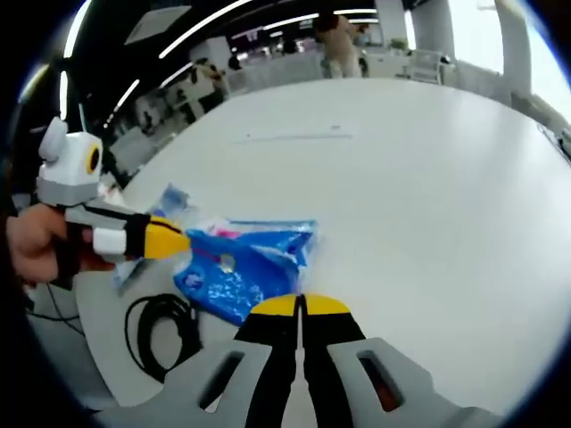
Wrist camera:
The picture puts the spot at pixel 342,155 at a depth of 26.3 cm.
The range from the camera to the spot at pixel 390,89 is 47.8 cm.
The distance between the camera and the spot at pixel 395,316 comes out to 11.2 cm.
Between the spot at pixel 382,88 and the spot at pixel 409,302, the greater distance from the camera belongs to the spot at pixel 382,88.
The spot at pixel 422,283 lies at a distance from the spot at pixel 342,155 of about 20.2 cm.
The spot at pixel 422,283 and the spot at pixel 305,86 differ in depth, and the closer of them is the spot at pixel 422,283.
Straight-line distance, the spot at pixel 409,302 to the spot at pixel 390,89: 64.3 cm.
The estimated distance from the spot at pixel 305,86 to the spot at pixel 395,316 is 85.1 cm.
